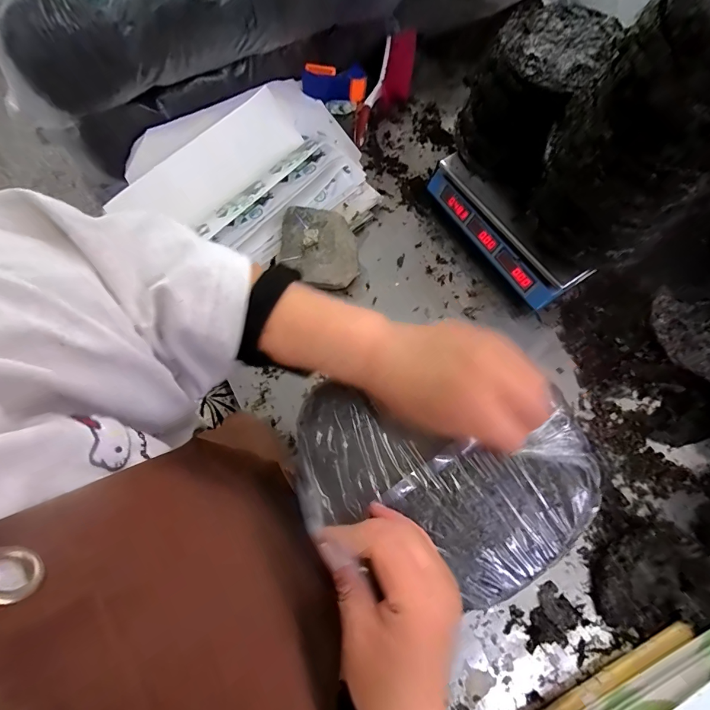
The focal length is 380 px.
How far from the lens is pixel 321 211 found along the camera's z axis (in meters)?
0.75

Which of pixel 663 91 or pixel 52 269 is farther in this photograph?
pixel 663 91

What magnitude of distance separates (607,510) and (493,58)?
75.4 cm

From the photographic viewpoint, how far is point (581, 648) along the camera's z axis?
0.57m

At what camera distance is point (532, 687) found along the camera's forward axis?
55.3 cm

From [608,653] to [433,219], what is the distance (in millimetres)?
786

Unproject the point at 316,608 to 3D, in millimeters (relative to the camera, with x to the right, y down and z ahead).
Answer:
(-25, 164, 248)

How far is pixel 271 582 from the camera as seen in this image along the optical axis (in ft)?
0.79

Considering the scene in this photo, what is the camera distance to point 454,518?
0.27 metres

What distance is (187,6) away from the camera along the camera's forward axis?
681 mm

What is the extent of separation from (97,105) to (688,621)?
4.560ft

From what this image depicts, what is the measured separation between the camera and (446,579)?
0.23 metres

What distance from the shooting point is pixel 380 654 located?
8.03 inches

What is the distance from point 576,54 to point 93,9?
2.662 ft

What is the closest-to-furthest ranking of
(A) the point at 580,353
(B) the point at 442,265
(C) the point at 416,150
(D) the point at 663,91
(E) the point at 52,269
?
(E) the point at 52,269, (D) the point at 663,91, (A) the point at 580,353, (B) the point at 442,265, (C) the point at 416,150

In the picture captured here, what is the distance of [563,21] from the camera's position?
0.62 m

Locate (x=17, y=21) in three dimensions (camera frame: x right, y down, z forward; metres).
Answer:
(-0.572, -0.566, 0.653)

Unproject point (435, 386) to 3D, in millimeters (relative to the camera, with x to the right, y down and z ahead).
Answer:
(51, 20, 243)

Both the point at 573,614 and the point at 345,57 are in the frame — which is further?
the point at 345,57

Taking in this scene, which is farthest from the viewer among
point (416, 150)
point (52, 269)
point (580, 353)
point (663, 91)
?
point (416, 150)

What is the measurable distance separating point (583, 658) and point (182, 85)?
4.215 ft

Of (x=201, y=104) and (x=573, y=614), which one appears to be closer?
(x=573, y=614)

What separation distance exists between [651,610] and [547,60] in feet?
2.76
